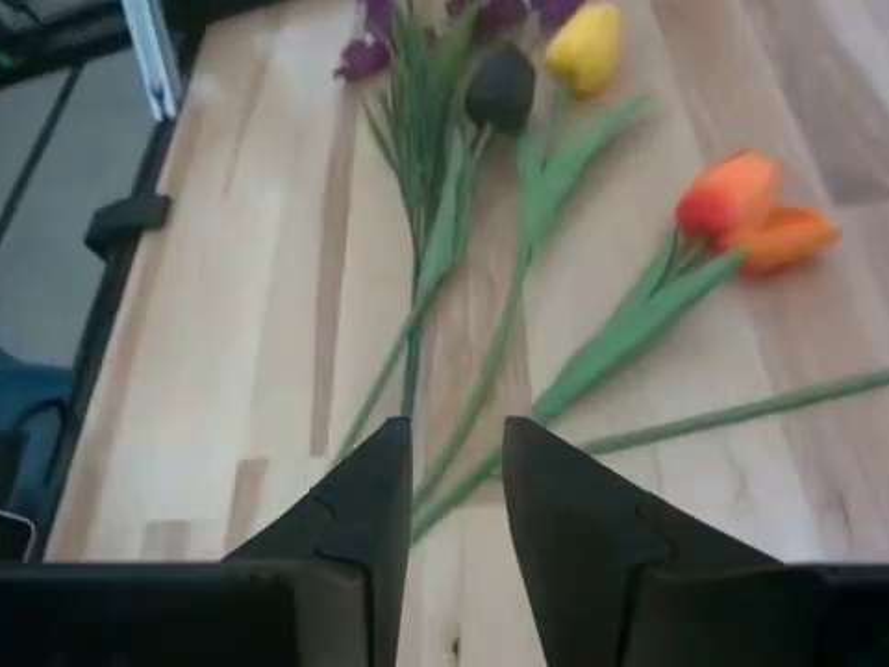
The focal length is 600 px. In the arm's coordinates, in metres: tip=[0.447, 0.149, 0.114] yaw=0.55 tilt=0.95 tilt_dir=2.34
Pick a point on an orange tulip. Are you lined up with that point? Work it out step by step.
Orange tulip: pixel (741, 204)
Going straight down, the gripper lands at: (531, 570)
Offset right in the picture ≈ 0.096 m
Offset up in the picture ≈ 0.121 m
Picture right, in the arm's axes = (cos(yaw), sin(yaw)) = (cos(0.55), sin(0.55)) = (0.853, 0.523)
Picture up, in the arm's axes = (-sin(yaw), cos(yaw)) = (-0.523, 0.853)
Move = offset right · picture right + offset up · picture up = 0.096 · (0.853, 0.523) + 0.121 · (-0.523, 0.853) = (0.019, 0.153) m
Target = tip + move = (0.447, 0.149) + (0.019, 0.153) = (0.466, 0.302) m
Length of the move = √(0.019² + 0.153²) = 0.154 m
Lined up (within 0.02 m)? 0.154 ≥ 0.02, so no
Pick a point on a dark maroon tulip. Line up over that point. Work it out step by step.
Dark maroon tulip: pixel (504, 84)
Going straight down, the gripper lands at: (531, 570)
Offset right in the picture ≈ 0.015 m (measured in the arm's xy plane; from this camera angle, the point appears left of the landing spot)
Offset up in the picture ≈ 0.222 m
Picture right, in the arm's axes = (cos(yaw), sin(yaw)) = (cos(0.55), sin(0.55)) = (0.853, 0.523)
Picture up, in the arm's axes = (-sin(yaw), cos(yaw)) = (-0.523, 0.853)
Move = offset right · picture right + offset up · picture up = 0.015 · (0.853, 0.523) + 0.222 · (-0.523, 0.853) = (-0.103, 0.197) m
Target = tip + move = (0.447, 0.149) + (-0.103, 0.197) = (0.344, 0.346) m
Length of the move = √((-0.103)² + 0.197²) = 0.222 m
Lined up before moving (within 0.02 m)? 0.222 ≥ 0.02, so no
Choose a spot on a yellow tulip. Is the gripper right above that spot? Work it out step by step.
Yellow tulip: pixel (584, 45)
Going straight down, the gripper lands at: (531, 570)
Offset right in the picture ≈ 0.057 m
Offset up in the picture ≈ 0.242 m
Picture right, in the arm's axes = (cos(yaw), sin(yaw)) = (cos(0.55), sin(0.55)) = (0.853, 0.523)
Picture up, in the arm's axes = (-sin(yaw), cos(yaw)) = (-0.523, 0.853)
Move = offset right · picture right + offset up · picture up = 0.057 · (0.853, 0.523) + 0.242 · (-0.523, 0.853) = (-0.078, 0.236) m
Target = tip + move = (0.447, 0.149) + (-0.078, 0.236) = (0.369, 0.385) m
Length of the move = √((-0.078)² + 0.236²) = 0.249 m
Lined up (within 0.02 m)? 0.249 ≥ 0.02, so no
